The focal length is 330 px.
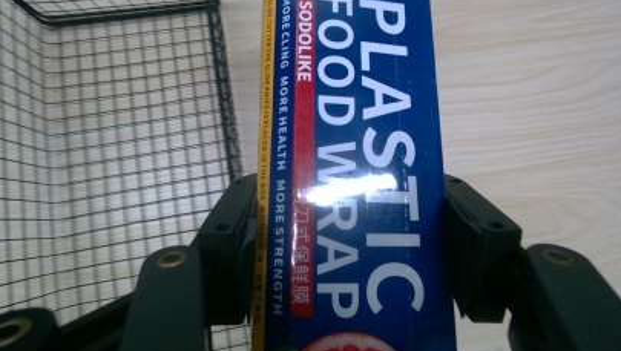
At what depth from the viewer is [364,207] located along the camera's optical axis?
8.6 cm

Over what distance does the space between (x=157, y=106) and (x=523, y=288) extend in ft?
0.904

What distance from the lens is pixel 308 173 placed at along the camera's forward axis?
87 millimetres

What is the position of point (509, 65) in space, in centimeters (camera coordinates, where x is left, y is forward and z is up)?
(-17.9, 29.6, 9.9)

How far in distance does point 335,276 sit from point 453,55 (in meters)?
0.278

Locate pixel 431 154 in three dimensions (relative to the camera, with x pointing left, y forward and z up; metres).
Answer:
(-0.034, 0.092, 0.006)

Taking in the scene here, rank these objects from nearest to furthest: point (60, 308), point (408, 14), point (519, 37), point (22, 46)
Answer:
point (408, 14) < point (60, 308) < point (22, 46) < point (519, 37)

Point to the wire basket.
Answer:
[103,146]

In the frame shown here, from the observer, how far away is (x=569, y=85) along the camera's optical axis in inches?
11.69

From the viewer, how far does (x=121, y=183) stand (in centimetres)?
26.0

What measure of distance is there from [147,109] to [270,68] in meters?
0.213

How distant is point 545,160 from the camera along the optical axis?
0.936 ft

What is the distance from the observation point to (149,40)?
277 mm

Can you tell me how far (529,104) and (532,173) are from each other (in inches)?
2.44

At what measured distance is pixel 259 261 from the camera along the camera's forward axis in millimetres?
83

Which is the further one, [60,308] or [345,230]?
[60,308]

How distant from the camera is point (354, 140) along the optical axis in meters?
0.091

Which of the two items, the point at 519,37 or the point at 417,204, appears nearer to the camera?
the point at 417,204
